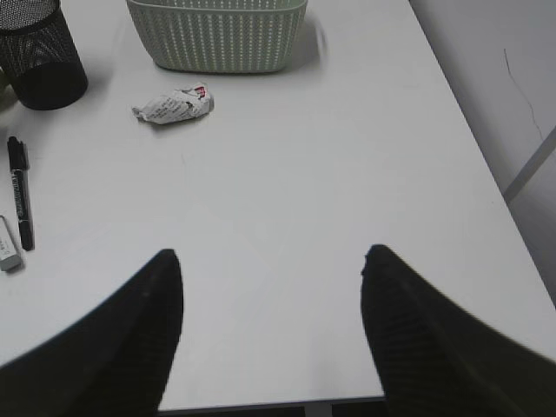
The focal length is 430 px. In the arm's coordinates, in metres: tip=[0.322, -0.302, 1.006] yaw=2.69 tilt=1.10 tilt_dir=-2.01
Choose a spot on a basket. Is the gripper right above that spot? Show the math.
Basket: at (216, 36)
Going straight down, the gripper lands: below the image
Gap right in the image ≈ -0.060 m
Gap up in the image ≈ 0.368 m
Image right, in the arm's axes = (cos(yaw), sin(yaw)) = (cos(2.69), sin(2.69)) = (-0.900, 0.436)
Image up, in the arm's axes = (-sin(yaw), cos(yaw)) = (-0.436, -0.900)
Move = gap right * image right + gap up * image up = -0.060 * (-0.900, 0.436) + 0.368 * (-0.436, -0.900) = (-0.106, -0.357) m
Goal = tip + move = (0.322, -0.302) + (-0.106, -0.357) = (0.216, -0.659) m
Length of the move = sqrt((-0.106)^2 + (-0.357)^2) = 0.372 m
Lined up (within 0.02 m)? 0.372 >= 0.02, so no
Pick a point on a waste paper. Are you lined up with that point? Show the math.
Waste paper: at (175, 107)
Going straight down, the gripper lands: below the image
Gap right in the image ≈ -0.102 m
Gap up in the image ≈ 0.294 m
Image right, in the arm's axes = (cos(yaw), sin(yaw)) = (cos(2.69), sin(2.69)) = (-0.900, 0.436)
Image up, in the arm's axes = (-sin(yaw), cos(yaw)) = (-0.436, -0.900)
Move = gap right * image right + gap up * image up = -0.102 * (-0.900, 0.436) + 0.294 * (-0.436, -0.900) = (-0.036, -0.309) m
Goal = tip + move = (0.322, -0.302) + (-0.036, -0.309) = (0.286, -0.611) m
Length of the move = sqrt((-0.036)^2 + (-0.309)^2) = 0.311 m
Lined up (within 0.02 m)? 0.311 >= 0.02, so no
